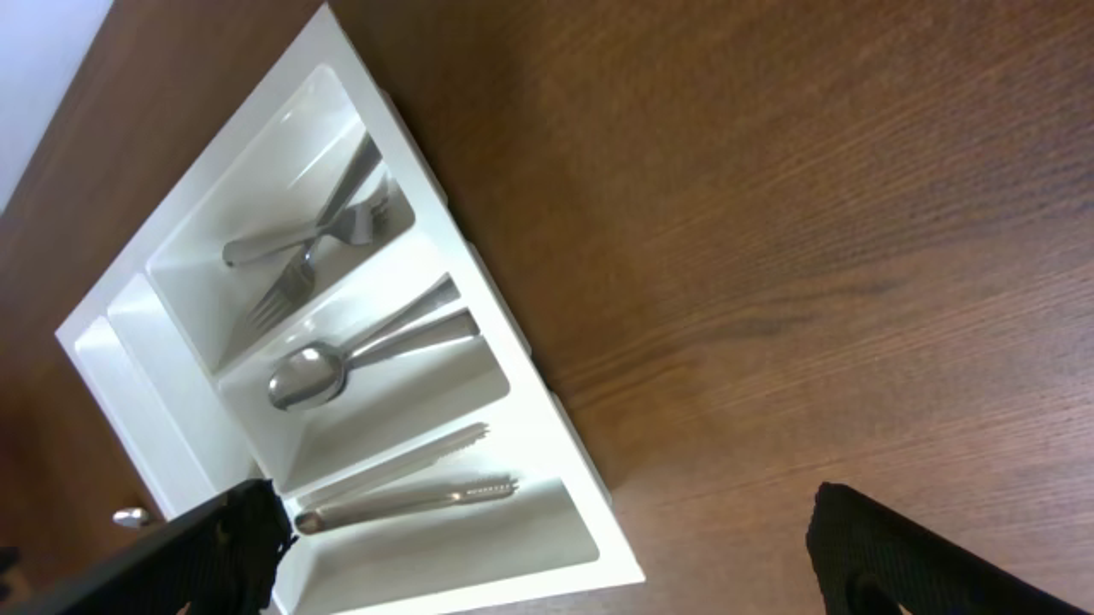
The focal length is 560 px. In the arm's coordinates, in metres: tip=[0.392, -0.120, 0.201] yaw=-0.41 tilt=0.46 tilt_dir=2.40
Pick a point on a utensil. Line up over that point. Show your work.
Utensil: at (310, 374)
Where the gripper would land: (720, 270)
Error right in the picture: about -0.270 m
Error up in the picture: about -0.099 m
Picture right, in the arm's axes = (cos(yaw), sin(yaw)) = (cos(-0.41), sin(-0.41)) = (0.917, -0.399)
Picture up, in the arm's axes = (-sin(yaw), cos(yaw)) = (0.399, 0.917)
Move = error right * picture right + error up * picture up = -0.270 * (0.917, -0.399) + (-0.099) * (0.399, 0.917) = (-0.287, 0.017) m
New position = tip + move = (0.392, -0.120) + (-0.287, 0.017) = (0.105, -0.103) m
Distance to move = sqrt((-0.287)^2 + 0.017^2) = 0.288 m
Lined up before the move (within 0.02 m)? 0.288 >= 0.02, so no
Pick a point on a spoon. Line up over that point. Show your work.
Spoon: at (354, 222)
Where the gripper would land: (720, 270)
Error right in the picture: about -0.224 m
Error up in the picture: about 0.012 m
Picture right, in the arm's axes = (cos(yaw), sin(yaw)) = (cos(-0.41), sin(-0.41)) = (0.917, -0.399)
Picture up, in the arm's axes = (-sin(yaw), cos(yaw)) = (0.399, 0.917)
Move = error right * picture right + error up * picture up = -0.224 * (0.917, -0.399) + 0.012 * (0.399, 0.917) = (-0.201, 0.100) m
New position = tip + move = (0.392, -0.120) + (-0.201, 0.100) = (0.191, -0.020) m
Distance to move = sqrt((-0.201)^2 + 0.100^2) = 0.225 m
Lined up before the move (within 0.02 m)? 0.225 >= 0.02, so no
